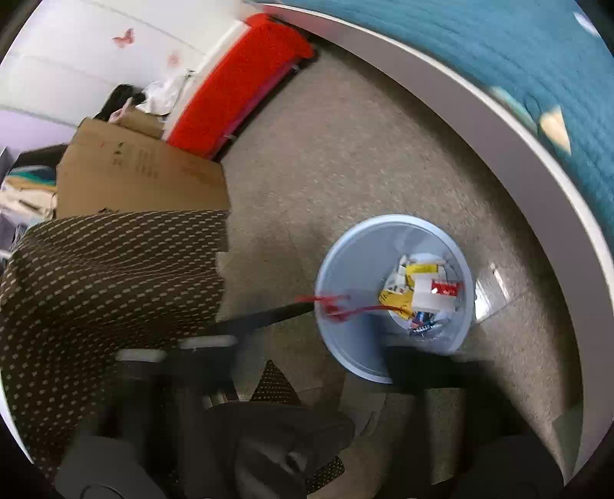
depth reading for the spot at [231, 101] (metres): 0.925
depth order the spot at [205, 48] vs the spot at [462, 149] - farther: spot at [205, 48]
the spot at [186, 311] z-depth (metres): 0.239
